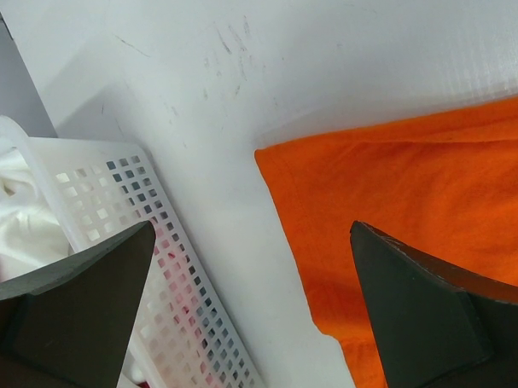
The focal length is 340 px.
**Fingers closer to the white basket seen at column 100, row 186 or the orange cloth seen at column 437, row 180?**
The orange cloth.

